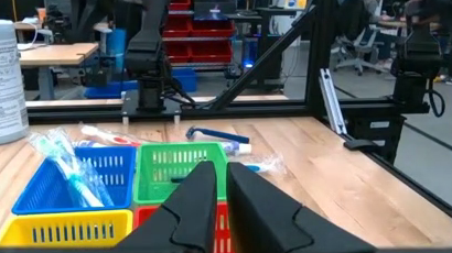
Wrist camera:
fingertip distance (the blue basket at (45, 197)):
34 cm
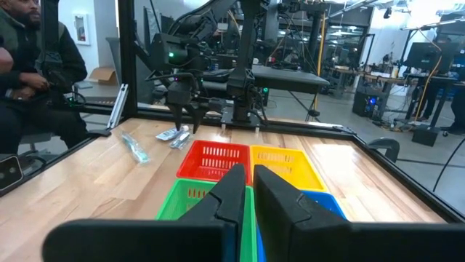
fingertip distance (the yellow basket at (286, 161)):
40 cm
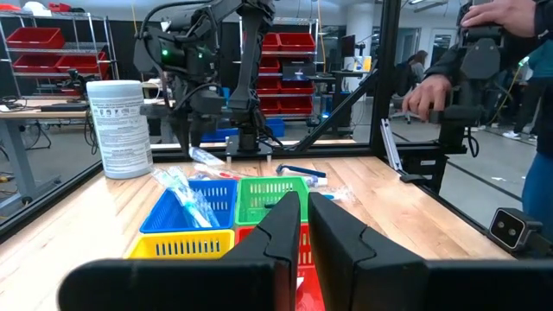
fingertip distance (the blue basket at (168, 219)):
34 cm
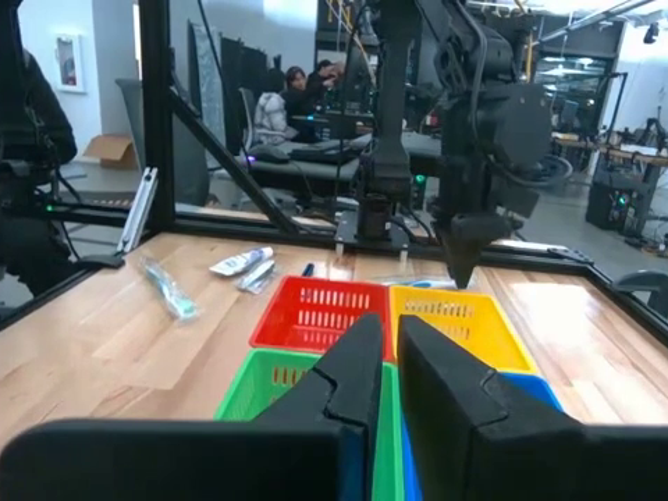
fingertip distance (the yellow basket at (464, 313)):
40 cm
